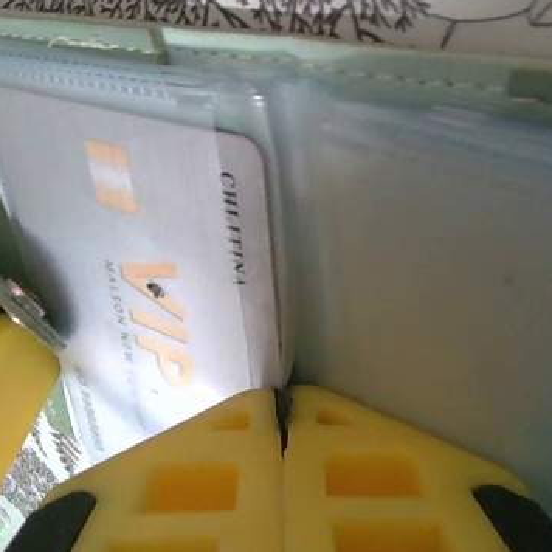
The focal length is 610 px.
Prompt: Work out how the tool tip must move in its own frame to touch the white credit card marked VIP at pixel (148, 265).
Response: 21 mm to the left, then 20 mm up, then 12 mm forward

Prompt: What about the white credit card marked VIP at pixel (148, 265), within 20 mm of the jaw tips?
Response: no

